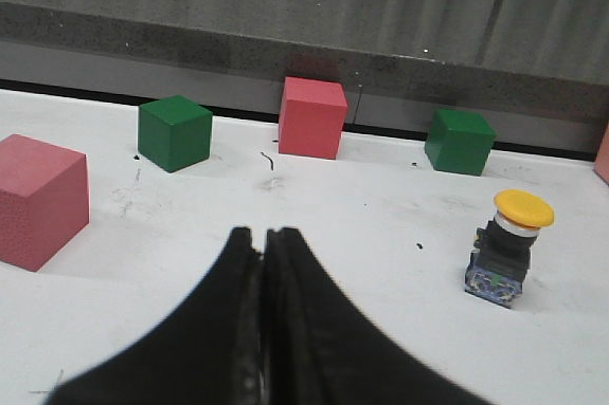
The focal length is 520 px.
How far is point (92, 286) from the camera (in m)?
0.333
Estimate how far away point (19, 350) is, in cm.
28.4
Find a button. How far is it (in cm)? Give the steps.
Position in the image: (509, 245)
Edge pixels: (483, 298), (529, 193)
Size in pixels = sqrt((529 - 483)^2 + (298 - 193)^2) = 115 px
Real size ≈ 8.1 cm
Distance from the camera = focal length * real size / size in pixels = 520 * 8.1 / 115 = 36.6 cm
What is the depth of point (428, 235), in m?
0.433
